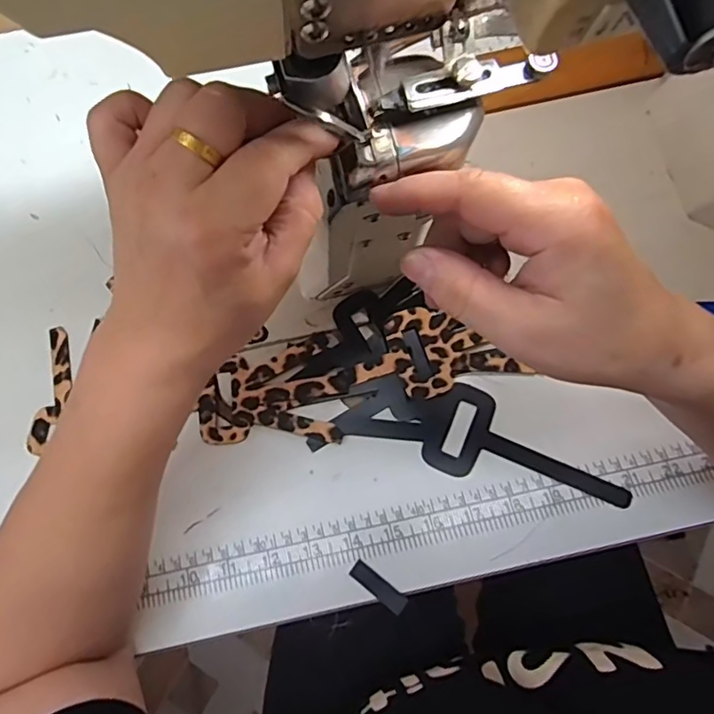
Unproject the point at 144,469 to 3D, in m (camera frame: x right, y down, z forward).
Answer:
(-0.094, 0.050, 0.251)

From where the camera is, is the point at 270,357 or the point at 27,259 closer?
the point at 270,357

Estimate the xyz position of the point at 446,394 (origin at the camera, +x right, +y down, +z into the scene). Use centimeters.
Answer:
(5.9, 2.4, 38.4)

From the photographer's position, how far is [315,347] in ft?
1.26

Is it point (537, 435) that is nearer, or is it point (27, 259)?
point (537, 435)

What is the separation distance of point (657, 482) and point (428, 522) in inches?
5.66

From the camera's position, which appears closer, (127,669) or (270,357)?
(127,669)

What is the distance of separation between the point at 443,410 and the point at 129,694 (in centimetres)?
23.8

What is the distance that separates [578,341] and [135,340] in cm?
16.8

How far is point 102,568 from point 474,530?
0.21 meters

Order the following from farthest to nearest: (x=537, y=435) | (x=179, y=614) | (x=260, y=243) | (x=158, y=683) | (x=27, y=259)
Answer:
1. (x=158, y=683)
2. (x=27, y=259)
3. (x=537, y=435)
4. (x=179, y=614)
5. (x=260, y=243)

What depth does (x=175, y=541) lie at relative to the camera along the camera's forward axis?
0.36 meters

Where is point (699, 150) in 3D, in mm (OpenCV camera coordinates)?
(231, -141, 394)

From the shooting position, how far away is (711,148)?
38.5 cm

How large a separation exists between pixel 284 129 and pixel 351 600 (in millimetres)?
268

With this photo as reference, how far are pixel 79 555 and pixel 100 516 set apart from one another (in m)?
0.02

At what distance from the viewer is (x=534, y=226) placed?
0.658 ft

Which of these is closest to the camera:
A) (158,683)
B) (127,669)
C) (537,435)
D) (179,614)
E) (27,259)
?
(127,669)

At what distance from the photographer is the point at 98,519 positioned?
245 millimetres

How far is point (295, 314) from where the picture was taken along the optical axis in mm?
388

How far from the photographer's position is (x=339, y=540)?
0.36 metres

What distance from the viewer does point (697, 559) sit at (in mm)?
1150

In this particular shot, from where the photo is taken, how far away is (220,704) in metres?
1.01
